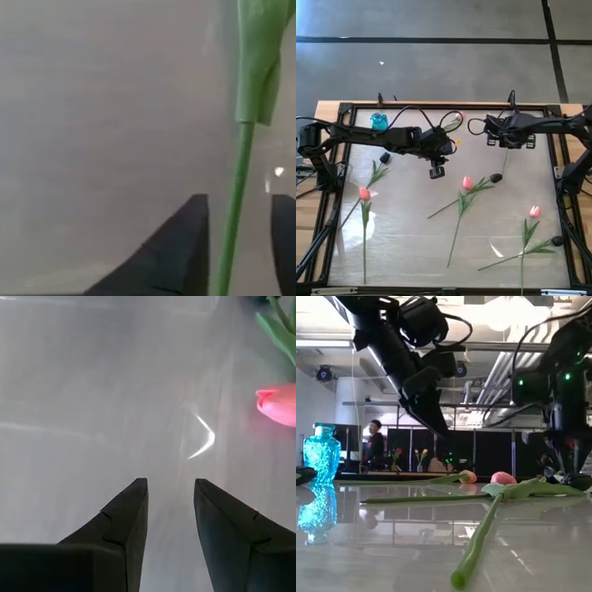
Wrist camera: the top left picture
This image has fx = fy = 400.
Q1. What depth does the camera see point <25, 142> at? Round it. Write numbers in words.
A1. thirteen centimetres

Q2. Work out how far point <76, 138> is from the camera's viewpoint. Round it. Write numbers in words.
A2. thirteen centimetres

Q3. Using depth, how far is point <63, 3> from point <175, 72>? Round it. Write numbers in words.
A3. four centimetres

